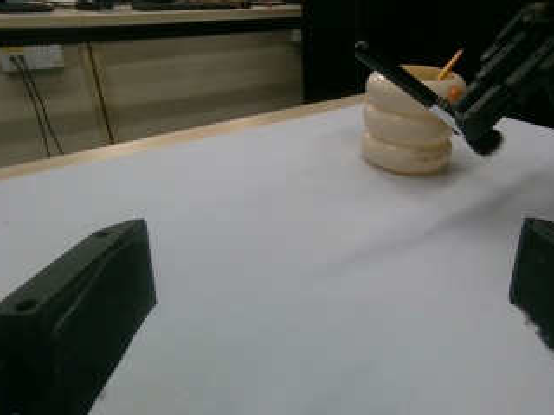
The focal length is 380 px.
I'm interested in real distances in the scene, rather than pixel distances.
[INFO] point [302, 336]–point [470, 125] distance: 19.7cm.
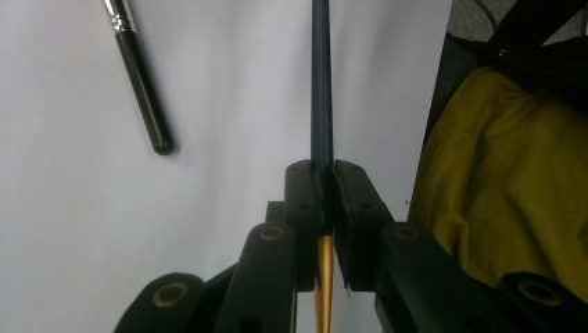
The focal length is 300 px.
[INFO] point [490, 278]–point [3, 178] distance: 32.5cm.
